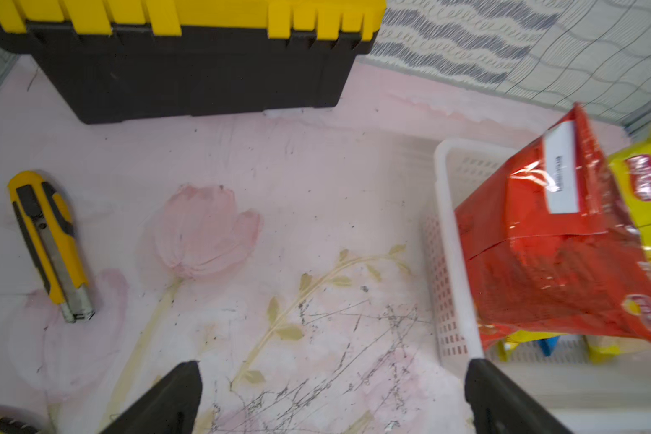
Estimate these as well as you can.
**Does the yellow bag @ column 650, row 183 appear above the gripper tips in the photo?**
yes

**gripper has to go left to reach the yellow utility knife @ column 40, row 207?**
yes

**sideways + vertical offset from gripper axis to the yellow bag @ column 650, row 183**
11.0 in to the right / 0.1 in up

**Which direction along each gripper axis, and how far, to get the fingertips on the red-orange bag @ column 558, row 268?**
6.2 in to the right / 1.2 in down / 3.9 in forward

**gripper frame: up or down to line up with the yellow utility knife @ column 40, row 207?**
down

